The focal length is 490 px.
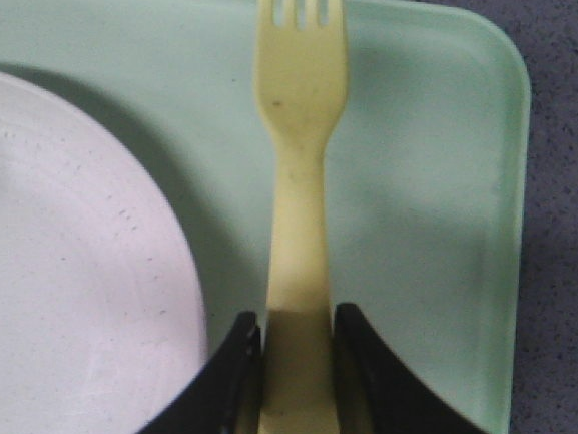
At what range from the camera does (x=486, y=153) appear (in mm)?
206

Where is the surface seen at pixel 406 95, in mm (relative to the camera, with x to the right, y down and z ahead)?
(49, -51, 206)

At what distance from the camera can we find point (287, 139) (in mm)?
127

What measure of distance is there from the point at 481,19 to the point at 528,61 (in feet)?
0.103

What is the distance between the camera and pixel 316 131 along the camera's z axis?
0.419 feet

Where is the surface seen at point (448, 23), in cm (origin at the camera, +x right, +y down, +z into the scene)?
(6.5, -7.9, 20.3)

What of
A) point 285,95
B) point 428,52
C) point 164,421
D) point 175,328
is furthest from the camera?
point 428,52

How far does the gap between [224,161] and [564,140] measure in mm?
144

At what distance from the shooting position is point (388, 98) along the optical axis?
20.5cm

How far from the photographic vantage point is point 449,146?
0.205 meters

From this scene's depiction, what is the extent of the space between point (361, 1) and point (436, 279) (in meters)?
0.117

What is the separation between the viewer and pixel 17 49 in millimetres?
198

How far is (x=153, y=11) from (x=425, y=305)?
162 mm

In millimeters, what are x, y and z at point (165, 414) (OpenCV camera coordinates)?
(-18, 30, 75)

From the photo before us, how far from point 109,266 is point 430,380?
0.439 feet

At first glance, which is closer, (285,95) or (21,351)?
(285,95)

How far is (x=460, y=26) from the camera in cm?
20.2

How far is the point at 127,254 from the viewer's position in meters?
0.194

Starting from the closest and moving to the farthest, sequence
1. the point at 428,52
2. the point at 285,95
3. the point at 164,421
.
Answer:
the point at 164,421 → the point at 285,95 → the point at 428,52

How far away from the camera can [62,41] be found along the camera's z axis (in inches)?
7.83

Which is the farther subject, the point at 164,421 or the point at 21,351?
the point at 21,351

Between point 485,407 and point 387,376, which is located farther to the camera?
point 485,407

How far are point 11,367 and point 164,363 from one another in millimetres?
57
